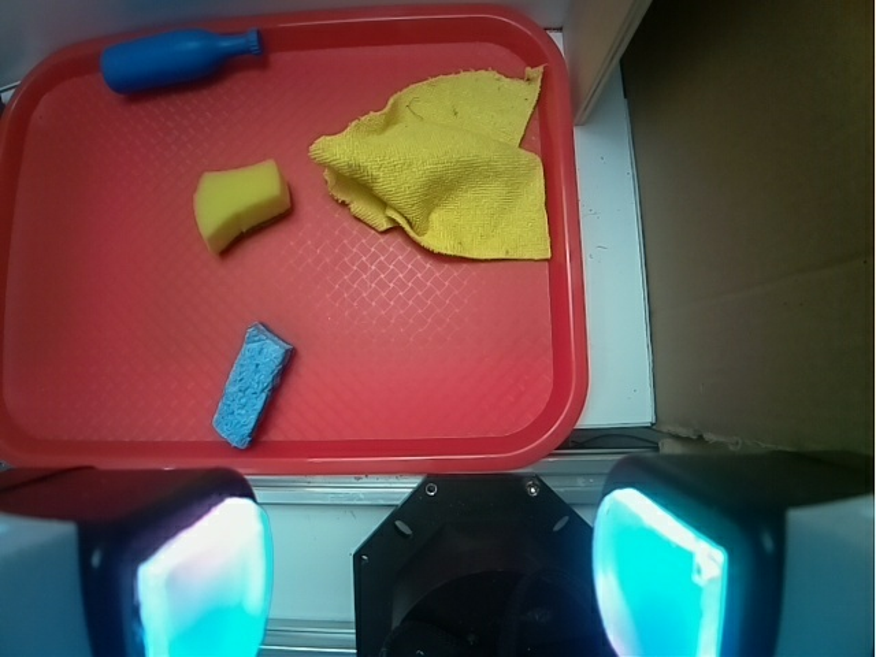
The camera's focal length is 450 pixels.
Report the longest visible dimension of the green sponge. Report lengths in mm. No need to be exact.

60

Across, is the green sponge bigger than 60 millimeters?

no

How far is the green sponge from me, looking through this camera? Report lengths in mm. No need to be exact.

267

